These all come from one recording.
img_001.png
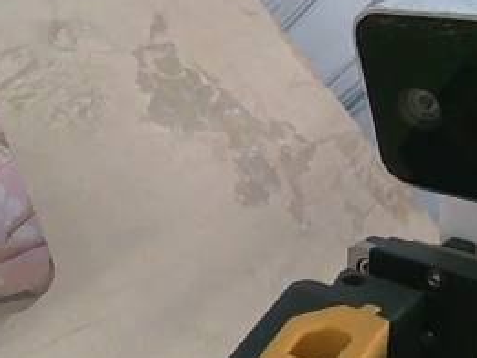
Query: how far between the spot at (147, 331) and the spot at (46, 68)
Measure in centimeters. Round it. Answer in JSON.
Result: {"result_cm": 18}
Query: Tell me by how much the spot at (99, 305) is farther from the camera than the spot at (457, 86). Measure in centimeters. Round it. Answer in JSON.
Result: {"result_cm": 27}
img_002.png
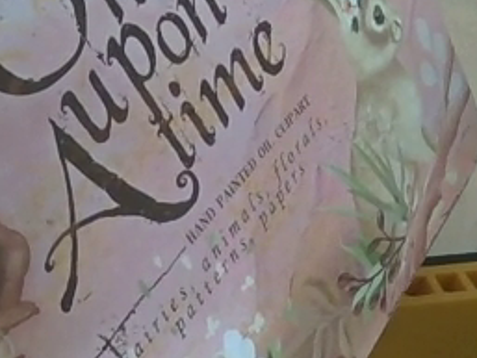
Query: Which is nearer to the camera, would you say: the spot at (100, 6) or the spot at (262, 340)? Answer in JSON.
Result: {"result": "spot at (100, 6)"}
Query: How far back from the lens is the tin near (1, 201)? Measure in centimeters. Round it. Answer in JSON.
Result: {"result_cm": 11}
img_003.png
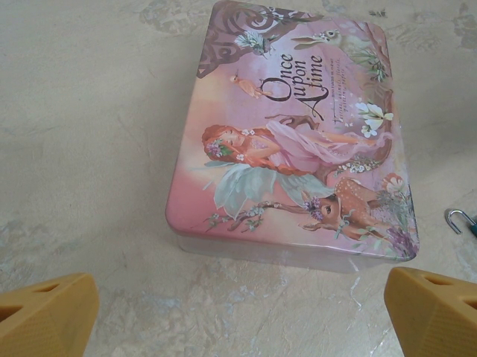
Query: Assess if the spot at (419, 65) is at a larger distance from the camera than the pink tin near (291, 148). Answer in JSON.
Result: {"result": true}
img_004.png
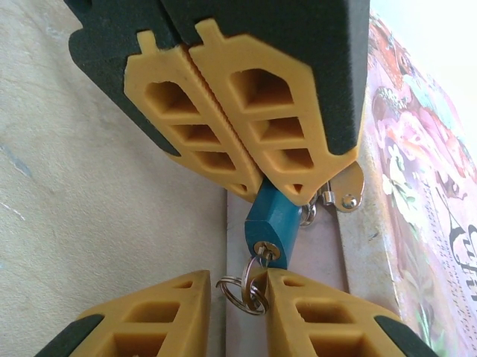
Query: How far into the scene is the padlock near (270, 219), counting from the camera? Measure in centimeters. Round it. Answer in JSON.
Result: {"result_cm": 8}
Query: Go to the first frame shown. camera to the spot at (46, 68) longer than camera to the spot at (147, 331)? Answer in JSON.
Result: {"result": true}
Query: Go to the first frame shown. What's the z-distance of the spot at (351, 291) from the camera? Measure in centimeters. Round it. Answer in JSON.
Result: {"result_cm": 14}
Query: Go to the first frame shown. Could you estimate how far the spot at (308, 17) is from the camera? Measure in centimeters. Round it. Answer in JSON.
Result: {"result_cm": 76}
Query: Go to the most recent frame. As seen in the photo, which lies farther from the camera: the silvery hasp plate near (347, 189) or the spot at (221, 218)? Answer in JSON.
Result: {"result": "spot at (221, 218)"}
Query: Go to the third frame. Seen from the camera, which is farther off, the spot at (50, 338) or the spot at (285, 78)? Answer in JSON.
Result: {"result": "spot at (285, 78)"}
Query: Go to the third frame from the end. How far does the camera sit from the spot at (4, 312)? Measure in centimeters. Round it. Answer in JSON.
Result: {"result_cm": 11}
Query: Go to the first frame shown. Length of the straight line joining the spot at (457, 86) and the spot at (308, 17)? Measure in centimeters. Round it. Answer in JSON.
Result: {"result_cm": 66}
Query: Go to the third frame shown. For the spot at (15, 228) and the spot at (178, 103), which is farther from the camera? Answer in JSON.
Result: {"result": "spot at (178, 103)"}
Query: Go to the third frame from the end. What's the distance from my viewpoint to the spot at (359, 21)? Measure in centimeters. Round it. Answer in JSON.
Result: {"result_cm": 17}
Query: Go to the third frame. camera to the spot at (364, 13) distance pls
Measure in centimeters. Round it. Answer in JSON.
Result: {"result_cm": 45}
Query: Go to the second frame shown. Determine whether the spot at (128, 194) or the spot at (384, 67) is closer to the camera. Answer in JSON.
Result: {"result": "spot at (128, 194)"}
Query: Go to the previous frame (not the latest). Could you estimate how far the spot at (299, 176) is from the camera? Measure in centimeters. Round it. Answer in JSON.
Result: {"result_cm": 22}
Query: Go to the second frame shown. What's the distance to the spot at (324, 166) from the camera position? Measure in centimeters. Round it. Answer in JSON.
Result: {"result_cm": 16}
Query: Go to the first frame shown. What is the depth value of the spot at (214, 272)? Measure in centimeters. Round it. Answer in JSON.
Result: {"result_cm": 46}
